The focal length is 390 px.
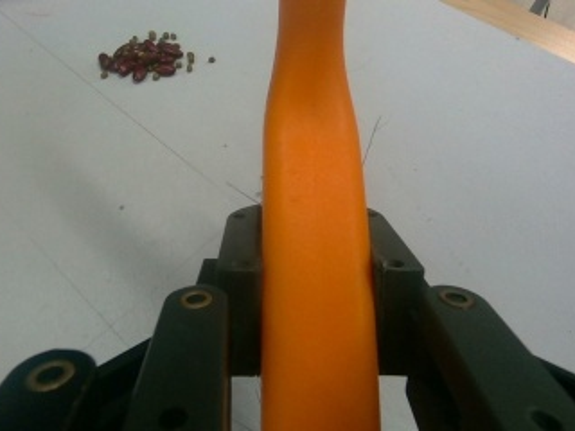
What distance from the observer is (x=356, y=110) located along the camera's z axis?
0.278 m

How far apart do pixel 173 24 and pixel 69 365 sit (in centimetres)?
31.2

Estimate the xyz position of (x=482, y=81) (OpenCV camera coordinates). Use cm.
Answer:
(15.2, -10.5, 31.3)

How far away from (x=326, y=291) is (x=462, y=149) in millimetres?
228

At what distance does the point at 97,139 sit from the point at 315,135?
191 mm

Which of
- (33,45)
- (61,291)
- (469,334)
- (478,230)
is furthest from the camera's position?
(33,45)

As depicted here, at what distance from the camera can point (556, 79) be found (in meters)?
0.323

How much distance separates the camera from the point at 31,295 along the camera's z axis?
182mm

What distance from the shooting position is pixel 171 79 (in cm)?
27.4

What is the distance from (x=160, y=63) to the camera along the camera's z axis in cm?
27.5

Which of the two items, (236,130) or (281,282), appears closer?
(281,282)

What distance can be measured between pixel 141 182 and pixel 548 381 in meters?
0.213

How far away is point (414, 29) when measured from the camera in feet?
1.123

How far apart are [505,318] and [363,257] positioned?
0.163 m

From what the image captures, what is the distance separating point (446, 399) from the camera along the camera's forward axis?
0.209 feet

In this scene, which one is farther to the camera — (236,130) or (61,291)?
(236,130)

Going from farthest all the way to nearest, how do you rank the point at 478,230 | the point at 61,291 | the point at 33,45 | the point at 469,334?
the point at 33,45, the point at 478,230, the point at 61,291, the point at 469,334

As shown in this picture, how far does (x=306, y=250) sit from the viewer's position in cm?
8.2

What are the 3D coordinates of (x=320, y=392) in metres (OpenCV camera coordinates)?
(0.006, 0.032, 0.071)

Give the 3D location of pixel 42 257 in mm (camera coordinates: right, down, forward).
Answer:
(-126, 22, 193)

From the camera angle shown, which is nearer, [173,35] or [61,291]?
[61,291]

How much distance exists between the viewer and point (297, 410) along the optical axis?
70 mm

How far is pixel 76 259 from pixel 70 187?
0.047 m
